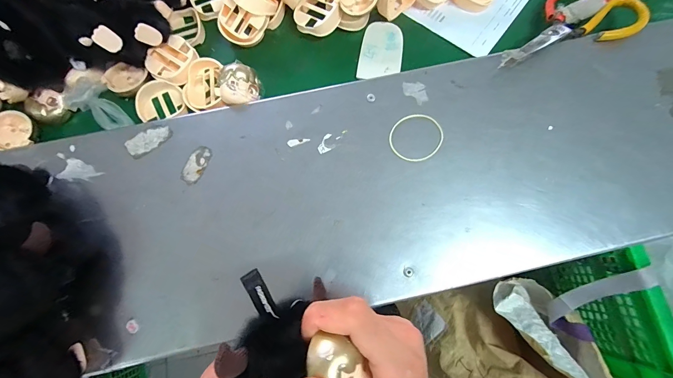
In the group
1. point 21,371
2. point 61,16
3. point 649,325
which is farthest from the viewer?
point 649,325

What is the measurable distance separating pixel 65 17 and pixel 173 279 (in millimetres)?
307

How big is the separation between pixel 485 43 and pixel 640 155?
0.692 ft

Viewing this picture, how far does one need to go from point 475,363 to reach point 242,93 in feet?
2.004

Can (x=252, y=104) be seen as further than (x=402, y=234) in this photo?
Yes

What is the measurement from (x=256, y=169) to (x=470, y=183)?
225mm

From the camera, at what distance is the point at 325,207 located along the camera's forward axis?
1.063 ft

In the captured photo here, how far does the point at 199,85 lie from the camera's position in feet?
1.247

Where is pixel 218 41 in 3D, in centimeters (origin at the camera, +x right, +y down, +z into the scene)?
(-15.2, -19.0, 40.5)

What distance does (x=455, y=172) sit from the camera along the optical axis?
0.331 m

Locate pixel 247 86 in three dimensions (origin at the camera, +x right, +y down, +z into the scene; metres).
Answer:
(-0.101, -0.115, 0.354)

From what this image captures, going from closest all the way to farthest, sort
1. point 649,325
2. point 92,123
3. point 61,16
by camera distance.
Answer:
point 61,16 < point 92,123 < point 649,325

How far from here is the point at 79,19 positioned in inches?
13.66

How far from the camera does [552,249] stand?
0.311 meters

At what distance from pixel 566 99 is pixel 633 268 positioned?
13.39 inches

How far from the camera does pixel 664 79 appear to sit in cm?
34.7

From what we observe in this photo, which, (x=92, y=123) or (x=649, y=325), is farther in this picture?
(x=649, y=325)

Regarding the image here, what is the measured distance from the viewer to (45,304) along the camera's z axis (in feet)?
0.857

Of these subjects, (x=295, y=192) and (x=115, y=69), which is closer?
(x=295, y=192)

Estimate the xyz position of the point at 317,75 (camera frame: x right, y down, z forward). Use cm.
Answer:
(-2.3, -13.9, 38.5)

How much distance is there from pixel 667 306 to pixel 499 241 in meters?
0.370

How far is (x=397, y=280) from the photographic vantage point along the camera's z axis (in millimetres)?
305

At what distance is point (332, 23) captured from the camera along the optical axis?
378 millimetres
